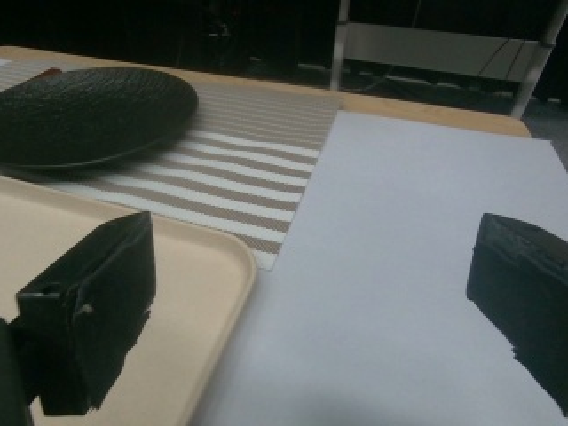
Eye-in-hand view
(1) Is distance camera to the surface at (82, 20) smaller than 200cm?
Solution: yes
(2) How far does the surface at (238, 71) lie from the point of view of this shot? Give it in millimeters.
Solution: It's about 2115mm away.
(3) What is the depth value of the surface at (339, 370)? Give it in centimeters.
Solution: Somewhere near 19.7cm.
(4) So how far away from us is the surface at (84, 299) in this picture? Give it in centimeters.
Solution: 6.3cm.
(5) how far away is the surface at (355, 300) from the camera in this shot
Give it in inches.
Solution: I'd say 9.1in.
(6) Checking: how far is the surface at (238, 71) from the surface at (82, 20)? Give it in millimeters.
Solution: About 849mm, straight-line.
